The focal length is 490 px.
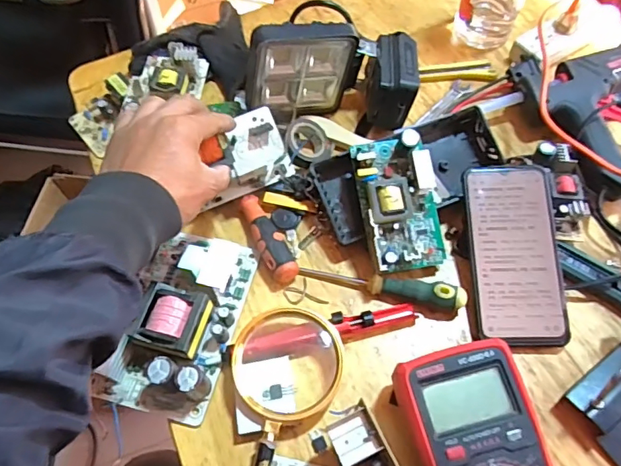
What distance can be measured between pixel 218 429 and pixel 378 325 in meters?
0.16

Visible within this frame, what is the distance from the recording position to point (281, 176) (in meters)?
0.50

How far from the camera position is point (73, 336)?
26.4cm

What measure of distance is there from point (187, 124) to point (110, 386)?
230 mm

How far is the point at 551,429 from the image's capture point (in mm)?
394

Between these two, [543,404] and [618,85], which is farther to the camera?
[618,85]

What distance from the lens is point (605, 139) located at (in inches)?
18.88

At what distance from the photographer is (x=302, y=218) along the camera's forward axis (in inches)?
19.34

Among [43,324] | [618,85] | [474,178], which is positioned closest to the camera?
[43,324]

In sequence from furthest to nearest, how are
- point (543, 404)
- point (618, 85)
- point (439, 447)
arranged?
point (618, 85), point (543, 404), point (439, 447)

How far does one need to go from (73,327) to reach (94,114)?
0.38 m

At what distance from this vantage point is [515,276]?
0.43 m

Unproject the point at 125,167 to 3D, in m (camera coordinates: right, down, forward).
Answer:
(-0.140, -0.049, 0.370)

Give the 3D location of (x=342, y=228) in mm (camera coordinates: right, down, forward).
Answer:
(31, -4, 467)

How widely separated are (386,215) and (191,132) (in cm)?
18.1

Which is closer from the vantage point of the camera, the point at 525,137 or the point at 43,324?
the point at 43,324

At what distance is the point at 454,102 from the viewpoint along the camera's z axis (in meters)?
0.55

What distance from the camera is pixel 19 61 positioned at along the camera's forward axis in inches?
33.24

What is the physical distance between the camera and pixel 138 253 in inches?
13.32

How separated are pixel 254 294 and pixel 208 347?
63 millimetres

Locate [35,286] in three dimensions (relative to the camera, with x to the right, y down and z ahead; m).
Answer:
(-0.151, 0.029, 0.268)

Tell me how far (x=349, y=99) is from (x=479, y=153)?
6.30 inches
